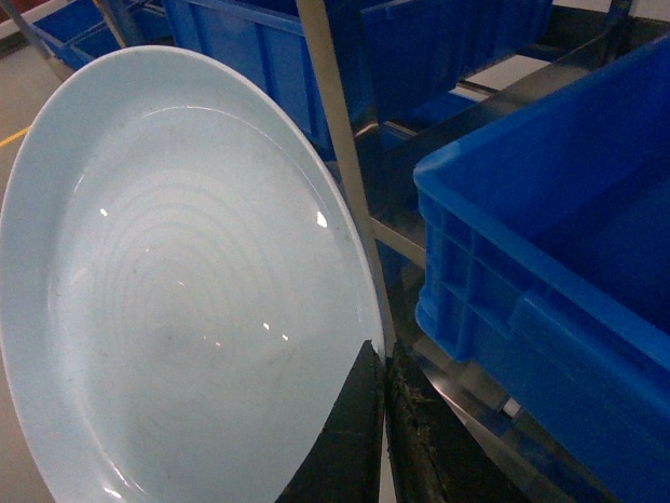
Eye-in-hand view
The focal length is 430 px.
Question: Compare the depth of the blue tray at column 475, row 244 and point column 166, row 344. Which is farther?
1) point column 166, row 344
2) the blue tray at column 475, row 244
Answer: 2

